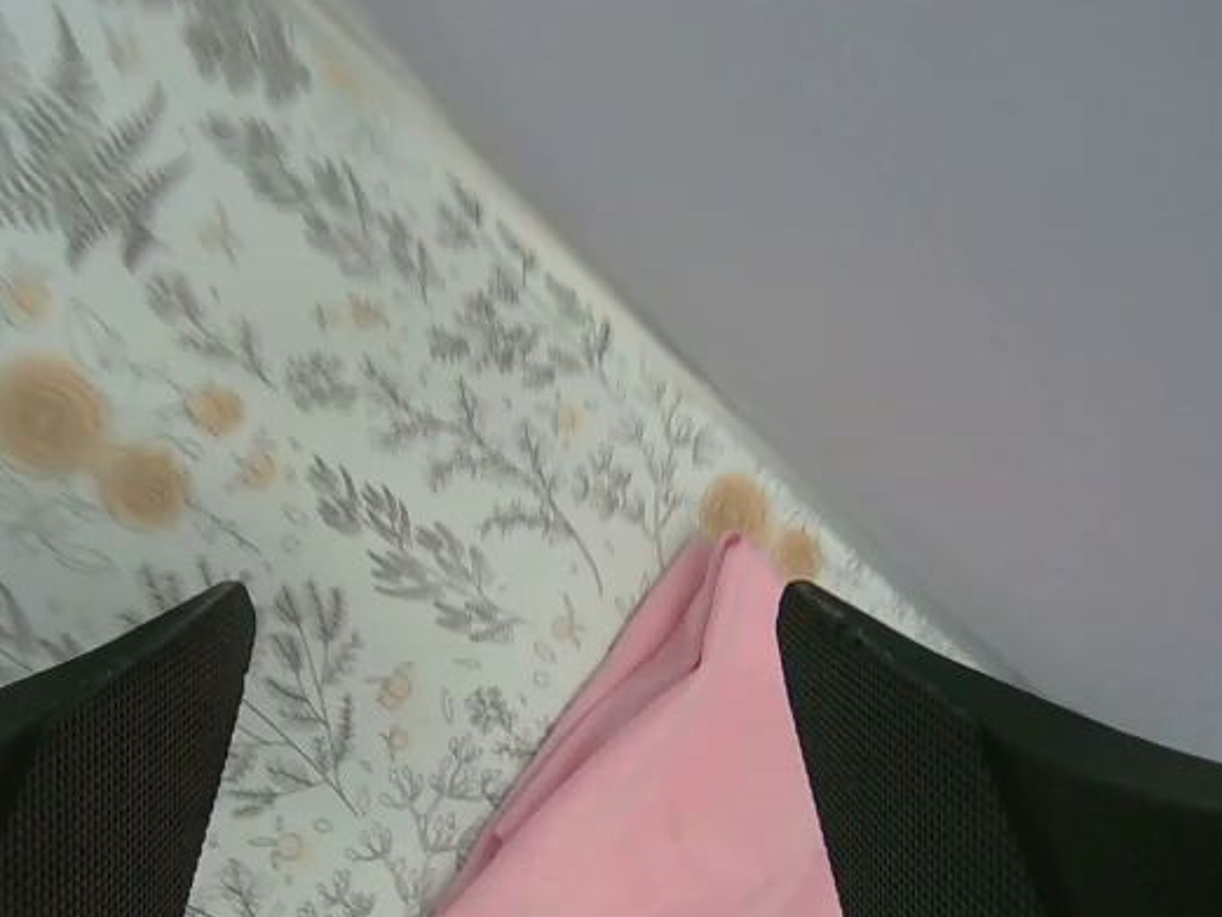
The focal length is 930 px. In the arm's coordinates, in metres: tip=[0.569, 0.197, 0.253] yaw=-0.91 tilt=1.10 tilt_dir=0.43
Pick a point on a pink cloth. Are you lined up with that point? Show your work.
Pink cloth: pixel (643, 894)
Spot straight below the gripper: (289, 628)
Gap right in the picture ≈ 0.150 m
Gap up in the picture ≈ -0.109 m
Picture right, in the arm's axes = (cos(yaw), sin(yaw)) = (cos(-0.91), sin(-0.91)) = (0.614, -0.790)
Picture up, in the arm's axes = (-sin(yaw), cos(yaw)) = (0.790, 0.614)
Move = gap right × picture right + gap up × picture up = 0.150 × (0.614, -0.790) + (-0.109) × (0.790, 0.614) = (0.006, -0.185) m
Goal = tip + move = (0.569, 0.197) + (0.006, -0.185) = (0.575, 0.012) m
Length of the move = √(0.006² + (-0.185)²) = 0.185 m
Lined up (within 0.02 m)? 0.185 ≥ 0.02, so no
